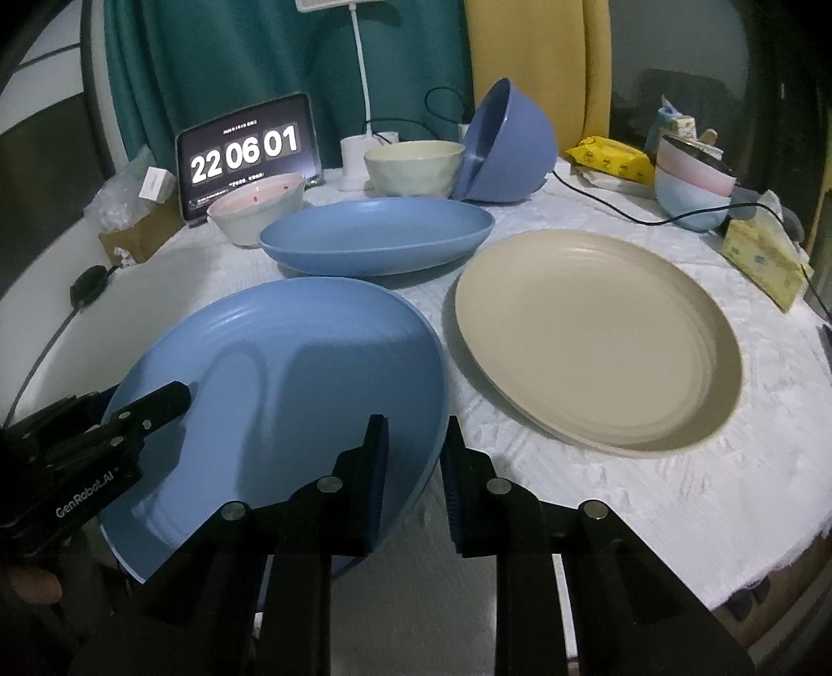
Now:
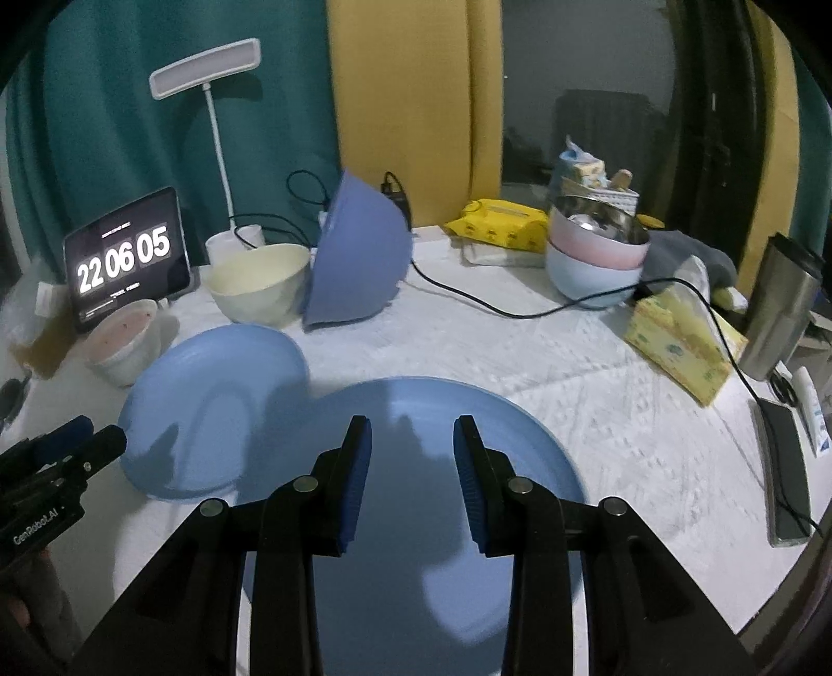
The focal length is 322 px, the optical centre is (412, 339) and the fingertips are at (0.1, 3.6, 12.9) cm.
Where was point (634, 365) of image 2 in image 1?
[731, 270]
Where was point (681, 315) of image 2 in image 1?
[764, 233]
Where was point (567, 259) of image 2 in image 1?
[675, 180]
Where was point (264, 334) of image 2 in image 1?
[431, 199]
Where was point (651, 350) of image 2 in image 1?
[742, 261]
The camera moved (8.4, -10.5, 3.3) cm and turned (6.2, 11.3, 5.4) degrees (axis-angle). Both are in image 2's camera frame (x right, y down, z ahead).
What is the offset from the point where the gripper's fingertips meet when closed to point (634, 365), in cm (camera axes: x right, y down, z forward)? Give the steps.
Same point in image 1: (731, 270)
Lens distortion: too large to triangulate
Depth by eye: about 25.4 cm
Right of the camera: about 21.3 cm
Down from the camera: about 2.5 cm
From the fingertips = (right, down, depth) - fingertips = (21.3, 2.5, 25.4) - (0.1, 3.6, 12.9) = (21.2, -1.1, 12.5) cm
Between the fingers? no
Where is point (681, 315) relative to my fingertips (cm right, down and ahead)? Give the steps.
Same point in image 1: (764, 233)
Lens distortion: too large to triangulate
Depth by eye: about 21.4 cm
Right of the camera: about 24.5 cm
Down from the camera: about -2.1 cm
From the fingertips = (right, down, depth) - fingertips = (24.5, -2.1, 21.4) - (0.1, 3.6, 12.9) = (24.4, -5.7, 8.5) cm
Between the fingers? no
